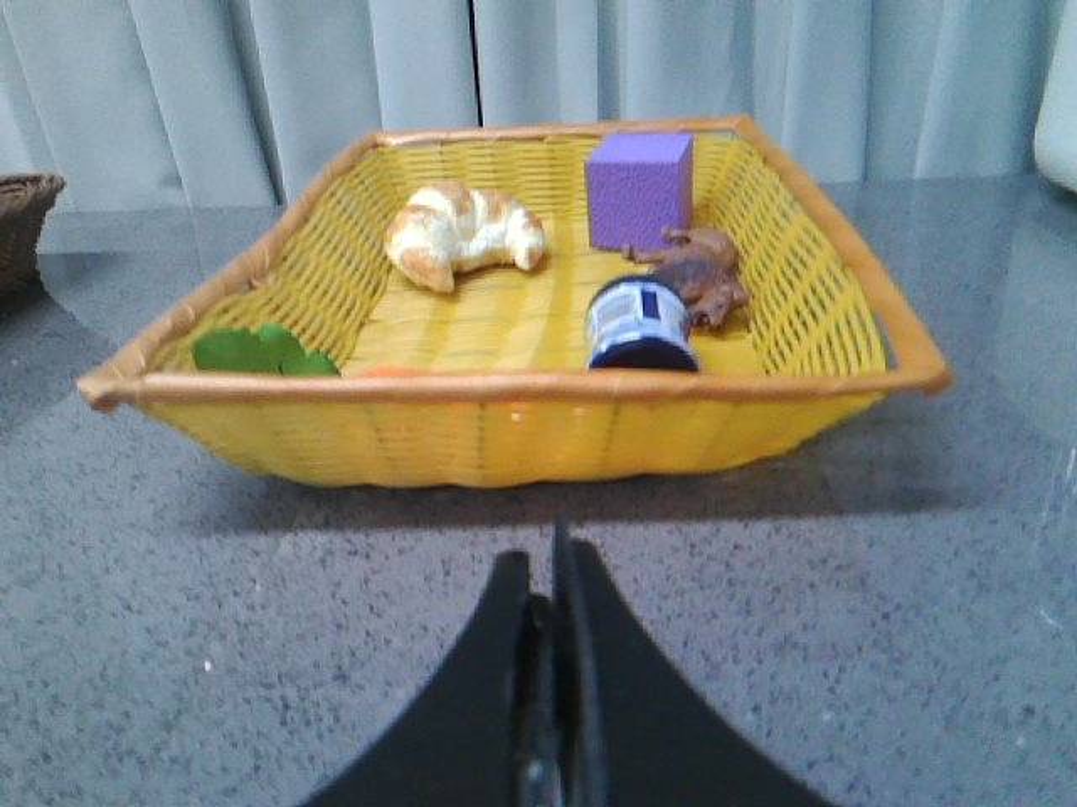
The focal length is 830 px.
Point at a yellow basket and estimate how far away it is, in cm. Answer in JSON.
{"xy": [495, 404], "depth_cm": 27.2}
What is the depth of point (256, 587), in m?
0.28
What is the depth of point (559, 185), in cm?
60.4
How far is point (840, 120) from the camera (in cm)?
70.5
